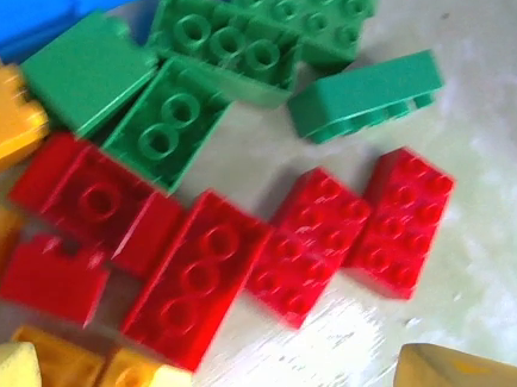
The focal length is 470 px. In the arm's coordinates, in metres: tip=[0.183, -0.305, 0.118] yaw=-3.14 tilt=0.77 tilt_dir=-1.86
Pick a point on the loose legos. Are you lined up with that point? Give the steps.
Loose legos: pixel (187, 274)
Spot straight below the gripper: (156, 317)
Error right in the image ≈ 0.011 m
Error up in the image ≈ 0.016 m
Image right, in the arm's axes = (cos(yaw), sin(yaw)) = (cos(-3.14), sin(-3.14)) = (-1.000, -0.002)
Image up, in the arm's axes = (-sin(yaw), cos(yaw)) = (0.002, -1.000)
Move = error right · image right + error up · image up = 0.011 · (-1.000, -0.002) + 0.016 · (0.002, -1.000) = (-0.011, -0.016) m
Goal = tip + move = (0.183, -0.305) + (-0.011, -0.016) = (0.172, -0.321) m
Distance to move = √((-0.011)² + (-0.016)²) = 0.019 m
Lined up (within 0.02 m)? 0.019 < 0.02, so yes
